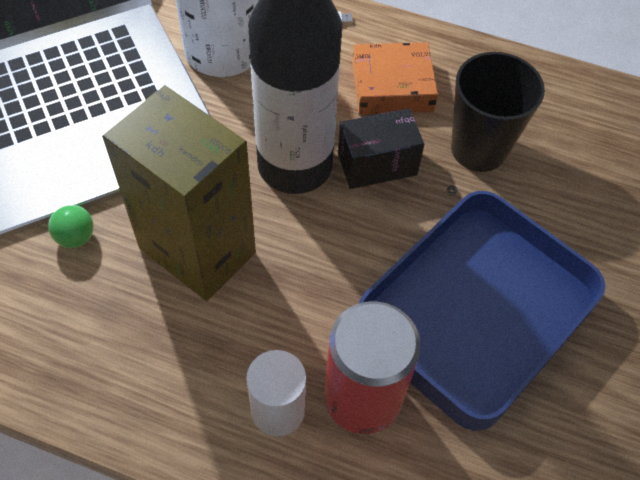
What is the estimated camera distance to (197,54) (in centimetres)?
82.4

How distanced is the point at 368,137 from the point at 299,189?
0.084m

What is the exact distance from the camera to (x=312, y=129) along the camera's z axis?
0.696m

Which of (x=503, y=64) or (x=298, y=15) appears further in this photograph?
(x=503, y=64)

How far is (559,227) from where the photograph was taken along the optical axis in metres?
0.767

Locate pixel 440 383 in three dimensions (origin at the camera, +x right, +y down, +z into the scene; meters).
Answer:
(0.103, 0.123, 0.679)

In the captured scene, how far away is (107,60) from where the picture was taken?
33.16 inches

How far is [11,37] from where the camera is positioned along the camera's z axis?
846mm

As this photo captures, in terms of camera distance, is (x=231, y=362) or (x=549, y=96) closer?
(x=231, y=362)

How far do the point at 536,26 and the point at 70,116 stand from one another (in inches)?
54.78

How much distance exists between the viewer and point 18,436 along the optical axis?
65.9cm

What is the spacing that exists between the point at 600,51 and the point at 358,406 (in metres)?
1.521

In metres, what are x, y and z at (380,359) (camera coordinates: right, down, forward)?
(0.043, 0.085, 0.561)

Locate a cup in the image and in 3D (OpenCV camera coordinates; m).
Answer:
(497,96), at (0.176, -0.142, 0.786)

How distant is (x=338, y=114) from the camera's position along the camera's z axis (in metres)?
0.830

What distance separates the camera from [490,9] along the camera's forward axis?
1920 millimetres

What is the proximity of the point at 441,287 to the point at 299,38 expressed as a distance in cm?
26.4

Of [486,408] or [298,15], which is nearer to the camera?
[298,15]

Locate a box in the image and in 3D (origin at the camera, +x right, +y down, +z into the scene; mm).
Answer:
[380, 148], at (57, -86, 744)
